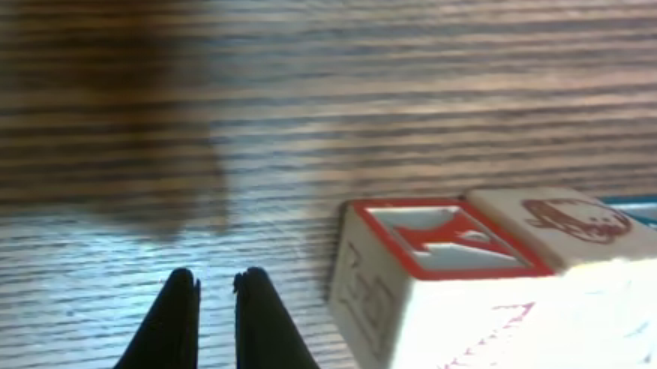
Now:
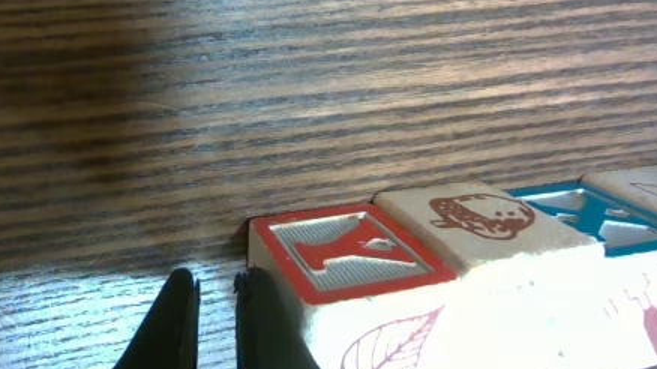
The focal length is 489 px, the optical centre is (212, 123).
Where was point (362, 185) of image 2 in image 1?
[455, 181]
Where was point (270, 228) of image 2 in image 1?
[368, 211]
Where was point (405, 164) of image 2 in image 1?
[500, 164]
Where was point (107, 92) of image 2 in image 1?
[235, 78]
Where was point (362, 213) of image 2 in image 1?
[454, 207]
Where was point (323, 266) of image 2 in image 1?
[424, 249]
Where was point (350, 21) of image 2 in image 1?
[463, 25]
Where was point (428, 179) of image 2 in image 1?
[519, 181]
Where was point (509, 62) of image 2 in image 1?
[615, 72]
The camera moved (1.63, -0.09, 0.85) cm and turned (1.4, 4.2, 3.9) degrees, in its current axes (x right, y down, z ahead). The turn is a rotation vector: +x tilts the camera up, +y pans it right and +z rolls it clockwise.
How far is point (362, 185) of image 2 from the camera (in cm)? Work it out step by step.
Match in image 1: (455, 181)
Lens distortion: small
Without the rotation = (455, 181) rotated by (-1.4, -4.2, -3.9) degrees = (416, 176)
Parallax in x = 416 − 362 = 54 px
Pixels from centre = 416 − 212 = 204 px
Depth = (focal length × move right − pixels from centre × move ahead) ÷ parallax = (489 × 1.63 − 204 × 0.85) ÷ 54 = (797.07 − 173.4) ÷ 54 = 623.67 ÷ 54 = 11.5 cm
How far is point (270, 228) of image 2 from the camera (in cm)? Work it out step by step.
Match in image 1: (368, 211)
Lens distortion: small
Without the rotation = (368, 211) rotated by (-1.4, -4.2, -3.9) degrees = (336, 212)
Parallax in x = 336 − 270 = 66 px
Pixels from centre = 336 − 212 = 124 px
Depth = (focal length × move right − pixels from centre × move ahead) ÷ parallax = (489 × 1.63 − 124 × 0.85) ÷ 66 = (797.07 − 105.4) ÷ 66 = 691.67 ÷ 66 = 10.5 cm
